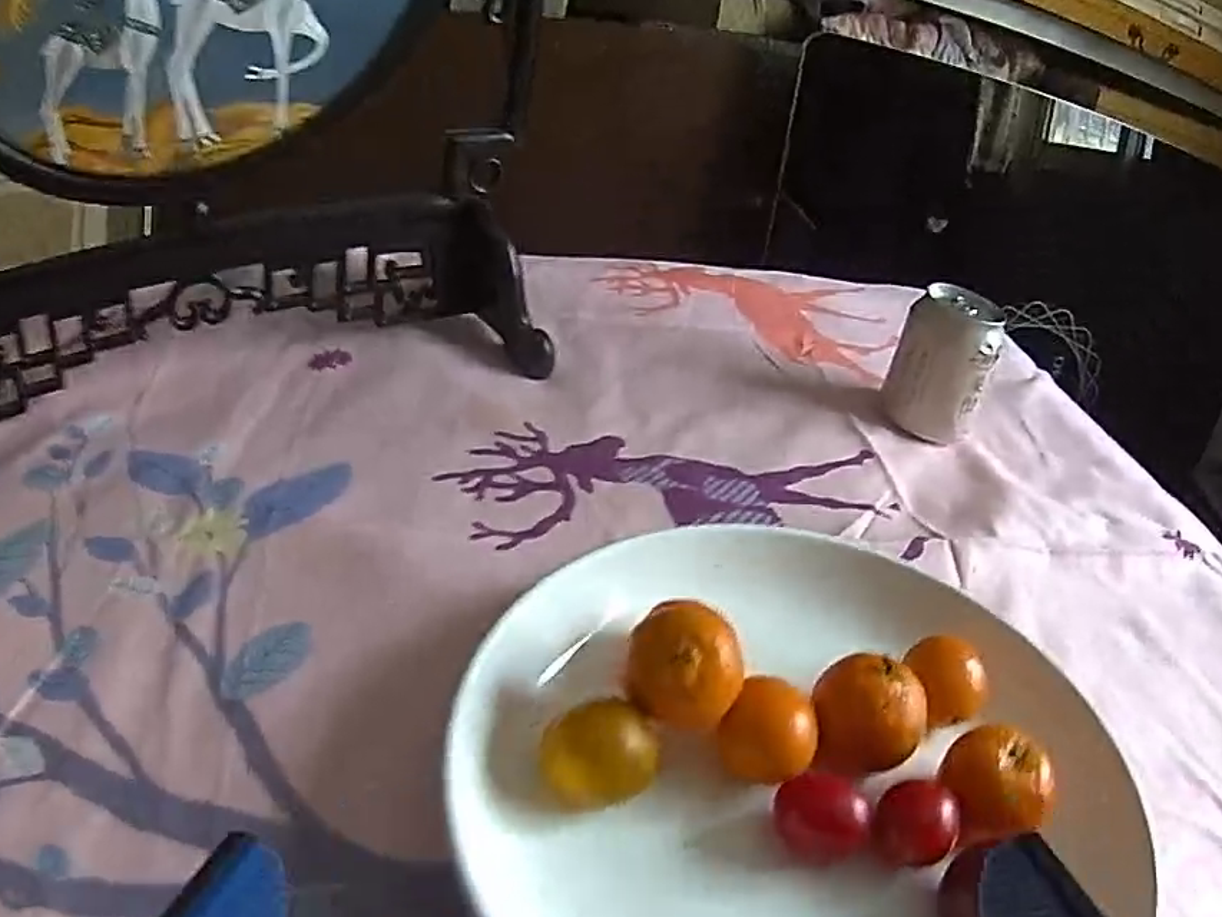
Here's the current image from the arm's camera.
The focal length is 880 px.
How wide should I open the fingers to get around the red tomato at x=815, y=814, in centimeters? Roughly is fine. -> 3 cm
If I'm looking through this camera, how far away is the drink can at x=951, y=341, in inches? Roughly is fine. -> 19 in
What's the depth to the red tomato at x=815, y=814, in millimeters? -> 275 mm
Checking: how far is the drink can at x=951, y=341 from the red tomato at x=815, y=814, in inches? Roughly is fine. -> 13 in
